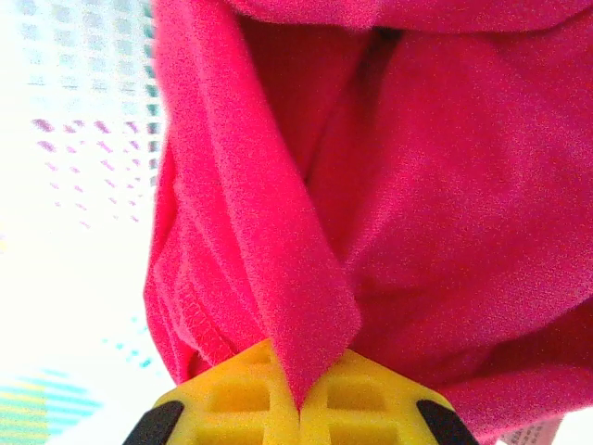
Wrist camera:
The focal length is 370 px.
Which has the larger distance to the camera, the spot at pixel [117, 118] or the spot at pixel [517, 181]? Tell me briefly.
The spot at pixel [117, 118], I'd say.

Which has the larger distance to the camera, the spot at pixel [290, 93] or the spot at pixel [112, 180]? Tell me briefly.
The spot at pixel [112, 180], I'd say.

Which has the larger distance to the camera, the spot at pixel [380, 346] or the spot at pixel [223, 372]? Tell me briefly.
The spot at pixel [380, 346], I'd say.

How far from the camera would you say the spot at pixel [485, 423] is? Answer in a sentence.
The depth is 9.3 cm.

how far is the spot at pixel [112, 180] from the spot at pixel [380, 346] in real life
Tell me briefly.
Around 17.5 cm.

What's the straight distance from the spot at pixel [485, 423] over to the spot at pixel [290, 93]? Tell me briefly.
10.0 cm

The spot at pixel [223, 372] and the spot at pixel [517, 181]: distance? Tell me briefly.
Straight line: 8.6 cm.

